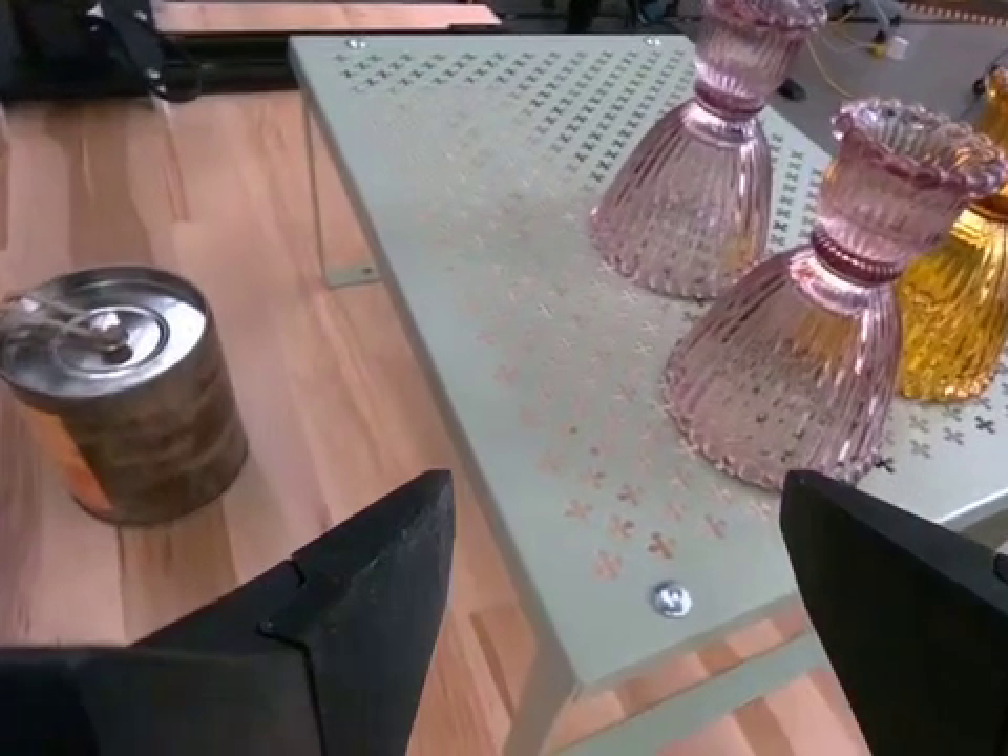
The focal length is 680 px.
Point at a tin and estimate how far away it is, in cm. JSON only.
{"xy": [103, 349], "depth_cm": 25.7}
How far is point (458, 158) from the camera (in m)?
0.27
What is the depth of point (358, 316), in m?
0.41
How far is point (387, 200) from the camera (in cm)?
24.5
